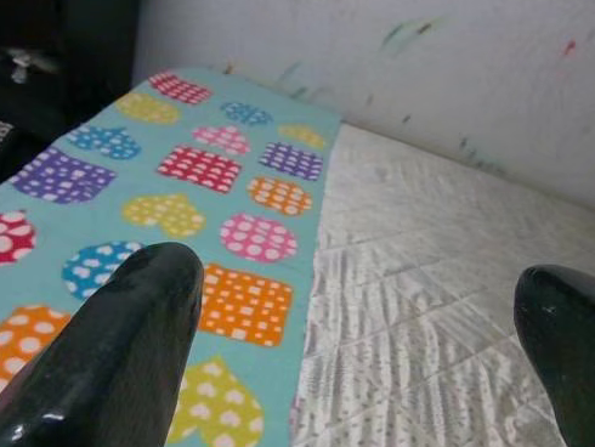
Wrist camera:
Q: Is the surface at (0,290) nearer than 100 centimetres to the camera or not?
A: Yes
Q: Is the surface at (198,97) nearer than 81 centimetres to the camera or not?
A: No
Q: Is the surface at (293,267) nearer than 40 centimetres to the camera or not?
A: No
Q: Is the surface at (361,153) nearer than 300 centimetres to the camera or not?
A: Yes
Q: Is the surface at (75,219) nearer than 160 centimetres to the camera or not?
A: Yes
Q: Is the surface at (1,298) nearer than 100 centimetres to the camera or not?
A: Yes
